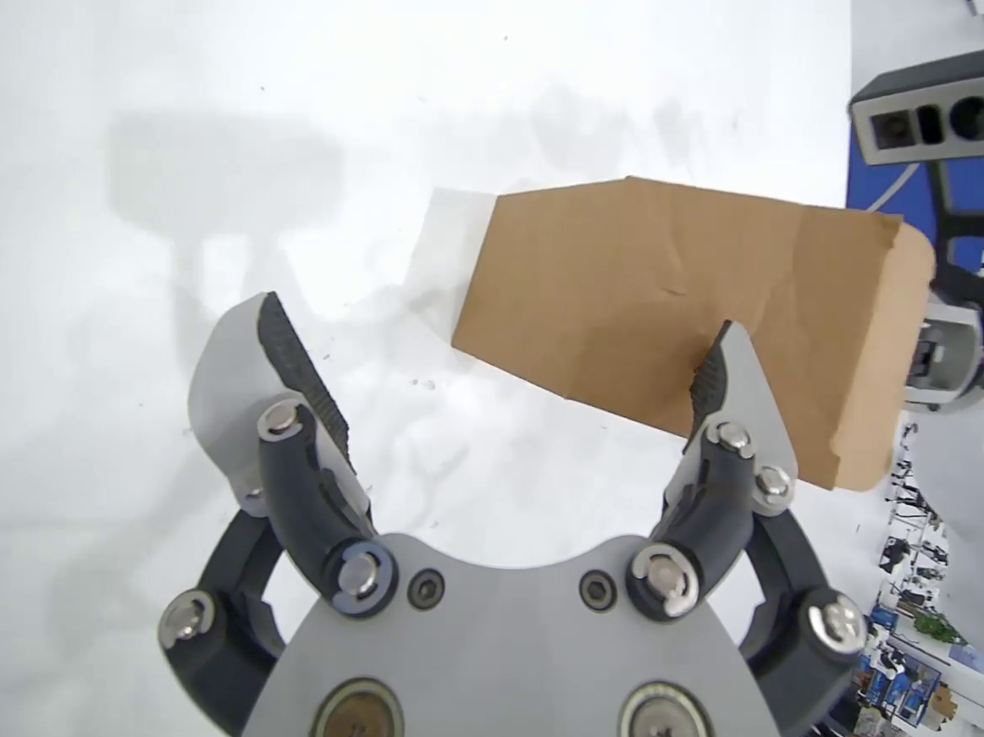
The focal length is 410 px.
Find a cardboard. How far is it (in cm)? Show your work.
Location: (599, 294)
Opposite edges: (664, 429), (720, 192)
Size in pixels = √((720 − 664)² + (429 − 192)²) = 244 px
True size ≈ 7.5 cm
Distance from the camera = focal length × true size / size in pixels = 410 × 7.5 / 244 = 12.6 cm
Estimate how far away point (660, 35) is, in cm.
25.7
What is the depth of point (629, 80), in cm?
24.6
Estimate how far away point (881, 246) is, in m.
0.104
